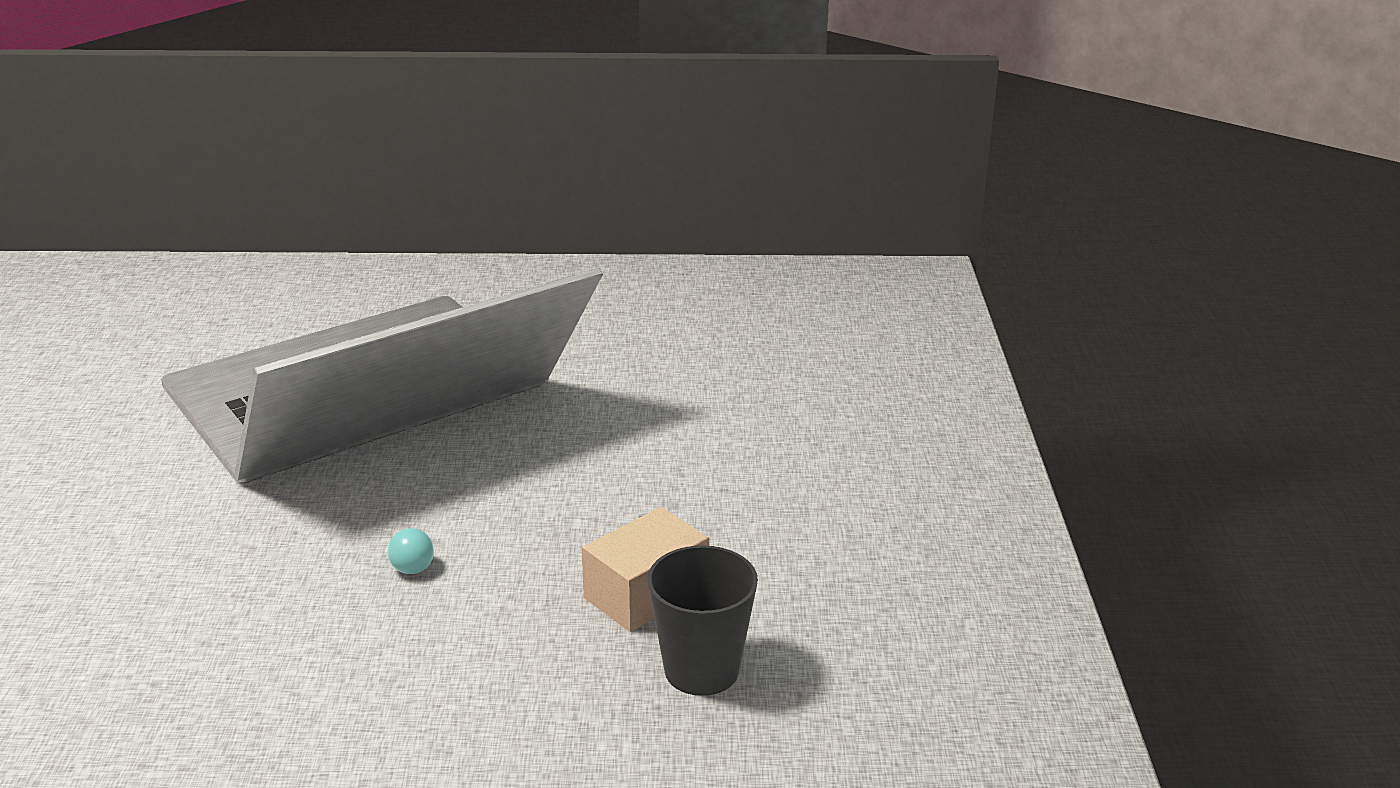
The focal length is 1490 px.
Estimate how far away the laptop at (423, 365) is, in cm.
148.2
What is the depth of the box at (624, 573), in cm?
127.9
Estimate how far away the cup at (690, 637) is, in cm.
116.6
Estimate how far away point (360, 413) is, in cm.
141.8
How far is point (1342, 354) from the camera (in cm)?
293.6
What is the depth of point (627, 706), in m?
1.160
